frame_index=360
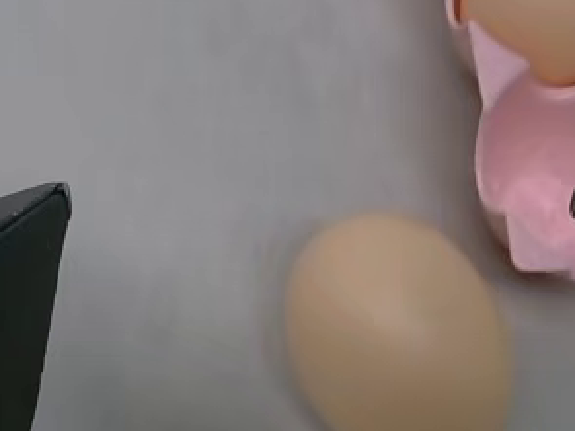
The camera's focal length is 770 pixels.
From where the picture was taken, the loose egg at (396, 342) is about 14.1 centimeters away.
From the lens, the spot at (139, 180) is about 17.2 centimeters away.
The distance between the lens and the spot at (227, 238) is 16.9 centimeters.
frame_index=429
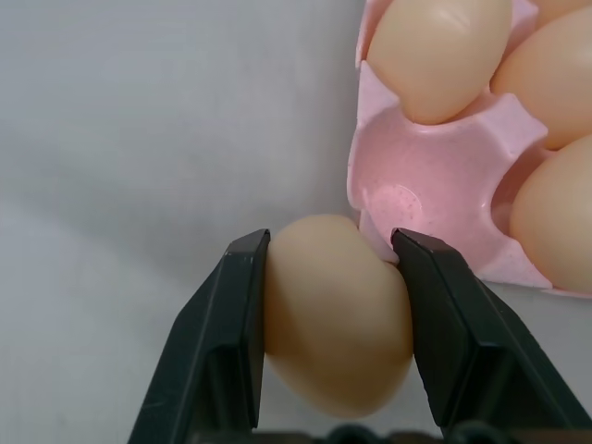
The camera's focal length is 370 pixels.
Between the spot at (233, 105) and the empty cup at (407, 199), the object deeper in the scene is the spot at (233, 105).
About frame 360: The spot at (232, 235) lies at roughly 17.0 centimeters from the camera.
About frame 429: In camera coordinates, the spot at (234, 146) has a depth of 14.4 centimeters.
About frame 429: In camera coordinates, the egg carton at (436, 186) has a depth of 12.2 centimeters.
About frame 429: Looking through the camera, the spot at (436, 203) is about 12.3 centimeters away.
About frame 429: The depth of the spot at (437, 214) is 12.3 centimeters.
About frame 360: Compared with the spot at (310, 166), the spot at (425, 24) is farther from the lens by 3.0 centimeters.
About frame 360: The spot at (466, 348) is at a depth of 14.5 centimeters.
